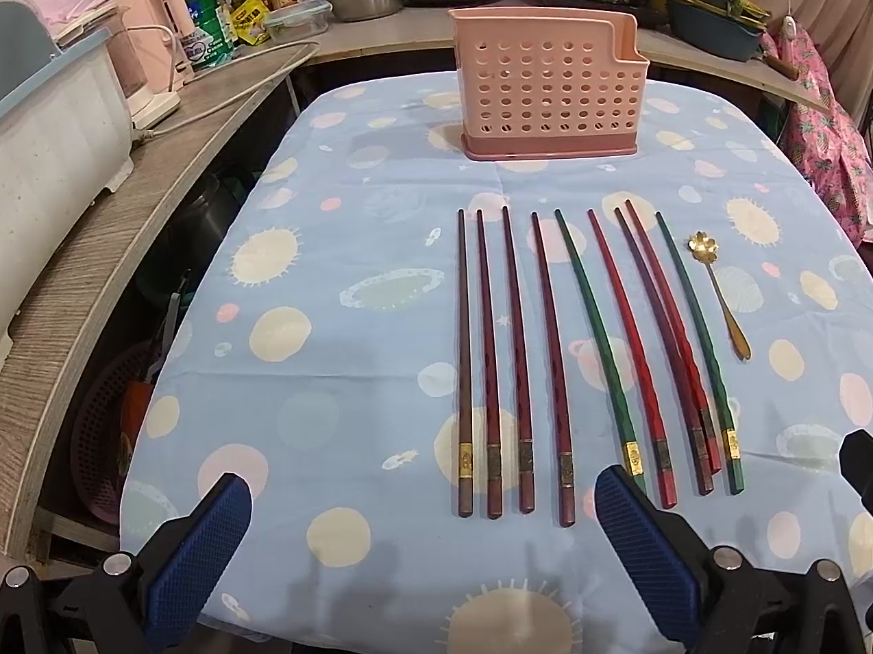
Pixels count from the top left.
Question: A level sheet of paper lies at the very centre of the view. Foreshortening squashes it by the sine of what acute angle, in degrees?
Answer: 53 deg

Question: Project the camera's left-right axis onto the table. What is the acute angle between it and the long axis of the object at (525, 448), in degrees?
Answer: 88 deg

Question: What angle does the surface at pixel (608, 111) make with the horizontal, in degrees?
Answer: 89 deg

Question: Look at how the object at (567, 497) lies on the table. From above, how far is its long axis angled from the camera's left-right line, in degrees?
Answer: 88 deg

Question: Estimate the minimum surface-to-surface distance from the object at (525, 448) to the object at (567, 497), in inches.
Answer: 0.5 in

